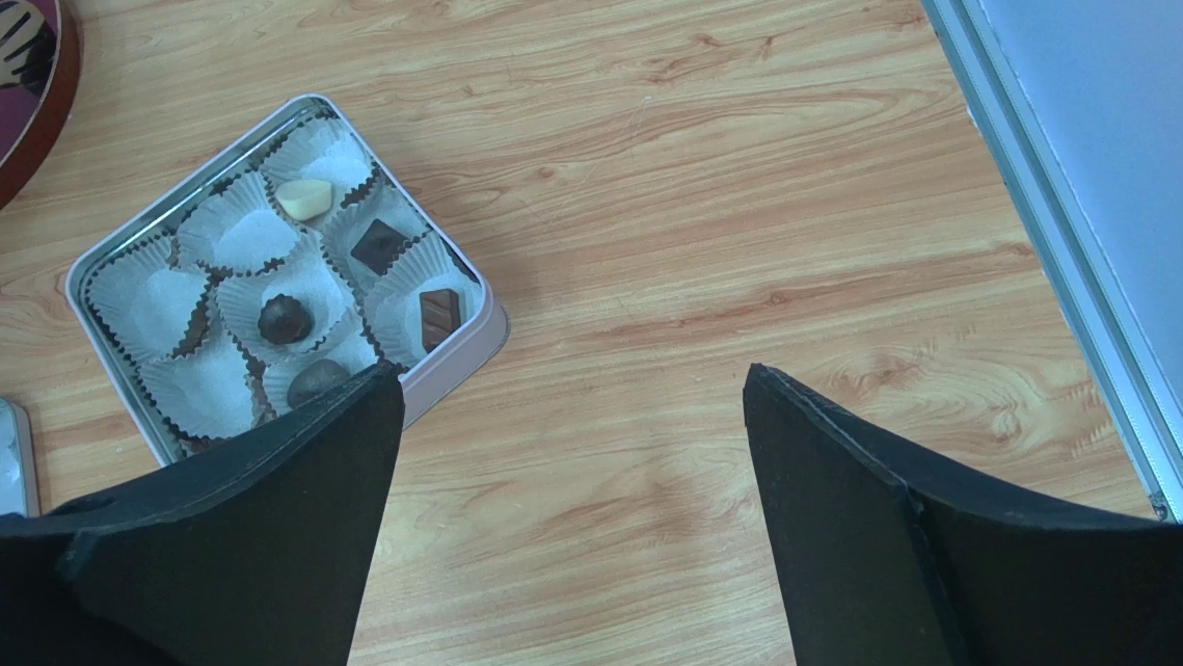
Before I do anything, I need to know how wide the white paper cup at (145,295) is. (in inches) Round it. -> Around 2 in.
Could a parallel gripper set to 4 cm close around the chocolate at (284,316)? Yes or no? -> Yes.
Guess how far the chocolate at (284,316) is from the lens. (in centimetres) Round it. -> Around 38 cm.
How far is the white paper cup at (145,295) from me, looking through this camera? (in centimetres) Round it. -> Around 39 cm.
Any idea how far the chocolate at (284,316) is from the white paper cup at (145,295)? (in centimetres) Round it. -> Around 9 cm.
